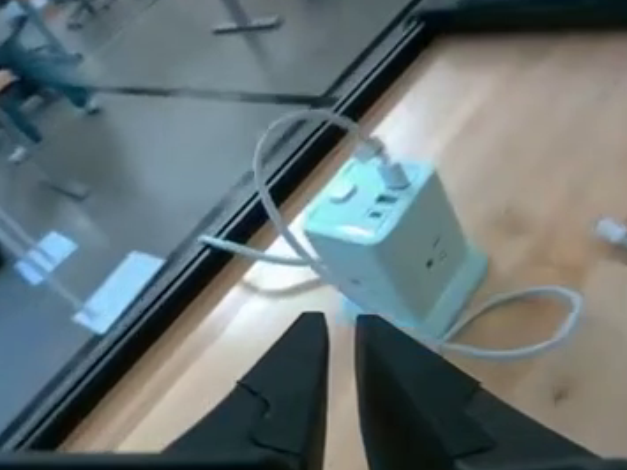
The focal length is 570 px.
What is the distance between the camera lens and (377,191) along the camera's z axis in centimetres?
33.2

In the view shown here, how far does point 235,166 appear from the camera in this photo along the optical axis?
252.3cm

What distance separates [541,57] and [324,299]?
0.290 m

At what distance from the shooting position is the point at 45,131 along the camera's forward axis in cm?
396.3

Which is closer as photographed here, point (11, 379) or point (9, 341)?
point (11, 379)

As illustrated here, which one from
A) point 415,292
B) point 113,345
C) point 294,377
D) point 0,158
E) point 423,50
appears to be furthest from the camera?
point 0,158

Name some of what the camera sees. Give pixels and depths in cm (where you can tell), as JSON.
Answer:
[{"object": "cube", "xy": [400, 248], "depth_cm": 31.4}, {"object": "loose white cable plug", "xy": [615, 235]}]

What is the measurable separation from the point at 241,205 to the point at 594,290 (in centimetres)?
30.1

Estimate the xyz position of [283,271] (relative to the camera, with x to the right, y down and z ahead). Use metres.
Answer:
(-0.025, 0.029, 0.459)

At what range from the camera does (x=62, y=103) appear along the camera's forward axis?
4.282 m

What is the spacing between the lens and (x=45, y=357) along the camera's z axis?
2.151 m

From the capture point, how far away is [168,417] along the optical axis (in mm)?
402

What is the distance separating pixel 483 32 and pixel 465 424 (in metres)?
0.577

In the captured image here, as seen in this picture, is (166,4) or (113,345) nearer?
(113,345)

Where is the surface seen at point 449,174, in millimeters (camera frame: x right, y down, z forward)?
(105, -47, 450)

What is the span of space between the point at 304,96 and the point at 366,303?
243.4 centimetres

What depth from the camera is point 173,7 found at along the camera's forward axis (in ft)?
15.250

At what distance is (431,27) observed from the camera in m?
0.603
